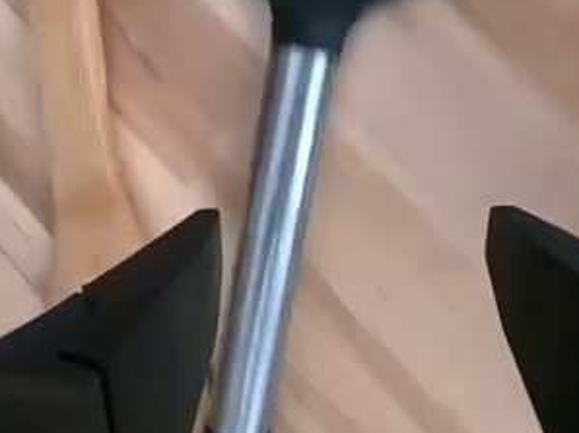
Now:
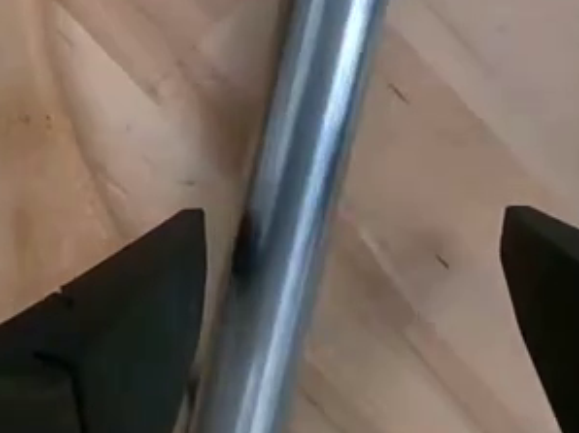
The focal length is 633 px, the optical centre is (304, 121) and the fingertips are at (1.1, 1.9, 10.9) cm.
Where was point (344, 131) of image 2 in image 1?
[304, 197]
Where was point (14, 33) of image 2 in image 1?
[91, 141]
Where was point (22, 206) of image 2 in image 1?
[98, 256]
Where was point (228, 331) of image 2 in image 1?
[235, 343]
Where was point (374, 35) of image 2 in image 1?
[320, 135]
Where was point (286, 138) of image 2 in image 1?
[266, 205]
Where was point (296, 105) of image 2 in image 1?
[272, 182]
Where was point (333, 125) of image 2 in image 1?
[297, 193]
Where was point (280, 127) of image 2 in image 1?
[262, 197]
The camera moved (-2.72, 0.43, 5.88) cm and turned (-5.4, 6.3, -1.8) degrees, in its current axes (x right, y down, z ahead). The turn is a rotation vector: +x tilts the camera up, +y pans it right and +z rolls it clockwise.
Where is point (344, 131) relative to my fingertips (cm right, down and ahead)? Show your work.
Same point in image 1: (304, 197)
Lens distortion: small
Without the rotation = (304, 197) rotated by (5.4, -6.3, 1.8) degrees = (233, 136)
Shift in x = 233 − 344 = -111 px
Pixels from centre = 233 − 304 = -71 px
Depth = (focal length × move right − pixels from centre × move ahead) / shift = (633 × (-2.72) − (-71) × 5.88) / (-111) = (-1721.76 − (-417.48)) / (-111) = -1304.28 / (-111) = 11.8 cm
Right of the camera = (x − centre x) × depth / focal length = (344 − 304) × 11.8 / 633 = 0.7 cm
Down from the camera = (y − centre y) × depth / focal length = (131 − 121) × 11.8 / 633 = 0.2 cm
From the fingertips = (right, down, depth) − fingertips = (0.7, 0.2, 11.8) − (1.1, 1.9, 10.9) = (-0.4, -1.7, 0.9) cm
If I closed now, would that point be between the fingertips? maybe
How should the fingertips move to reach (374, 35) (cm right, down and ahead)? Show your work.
Same point in image 1: (320, 135)
Lens distortion: small
Without the rotation = (320, 135) rotated by (5.4, -6.3, 1.8) degrees = (251, 75)
Shift in x = 251 − 374 = -123 px
Pixels from centre = 251 − 304 = -53 px
Depth = (focal length × move right − pixels from centre × move ahead) / shift = (633 × (-2.72) − (-53) × 5.88) / (-123) = (-1721.76 − (-311.64)) / (-123) = -1410.12 / (-123) = 11.5 cm
Right of the camera = (x − centre x) × depth / focal length = (374 − 304) × 11.5 / 633 = 1.3 cm
Down from the camera = (y − centre y) × depth / focal length = (35 − 121) × 11.5 / 633 = -1.6 cm
From the fingertips = (right, down, depth) − fingertips = (1.3, -1.6, 11.5) − (1.1, 1.9, 10.9) = (0.2, -3.5, 0.6) cm
If I closed now, would that point be between the fingertips? no
